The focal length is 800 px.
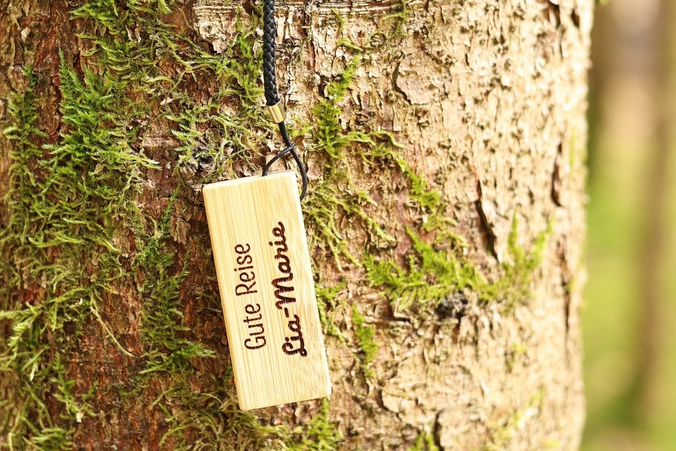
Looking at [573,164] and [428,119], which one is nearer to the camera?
[428,119]

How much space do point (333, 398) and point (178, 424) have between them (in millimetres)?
201

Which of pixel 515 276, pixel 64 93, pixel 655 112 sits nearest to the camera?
pixel 64 93

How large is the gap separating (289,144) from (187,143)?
0.12 metres

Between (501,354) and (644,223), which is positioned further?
(644,223)

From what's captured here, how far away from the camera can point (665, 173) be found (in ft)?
15.5

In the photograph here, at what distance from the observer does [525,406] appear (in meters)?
1.25

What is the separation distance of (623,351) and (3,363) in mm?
5540

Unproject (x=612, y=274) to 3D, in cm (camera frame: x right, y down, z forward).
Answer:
(228, 40, 686)

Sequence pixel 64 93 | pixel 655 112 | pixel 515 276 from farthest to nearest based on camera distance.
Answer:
pixel 655 112 → pixel 515 276 → pixel 64 93

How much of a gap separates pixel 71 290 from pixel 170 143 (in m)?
0.23

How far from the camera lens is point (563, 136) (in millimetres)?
1221

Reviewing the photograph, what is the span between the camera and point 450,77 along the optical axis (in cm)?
103

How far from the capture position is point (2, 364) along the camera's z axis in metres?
1.05

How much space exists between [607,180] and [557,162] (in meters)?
6.99

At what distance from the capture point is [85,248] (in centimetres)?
99

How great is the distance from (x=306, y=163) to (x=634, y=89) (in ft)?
39.4

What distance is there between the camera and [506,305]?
3.84 ft

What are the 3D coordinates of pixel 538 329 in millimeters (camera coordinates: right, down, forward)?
(302, 157, 1245)

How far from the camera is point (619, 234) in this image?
740 centimetres

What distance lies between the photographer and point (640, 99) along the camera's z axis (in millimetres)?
11666

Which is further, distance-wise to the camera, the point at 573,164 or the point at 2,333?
the point at 573,164

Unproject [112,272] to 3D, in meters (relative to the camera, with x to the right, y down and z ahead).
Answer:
(-0.28, 0.06, 0.98)
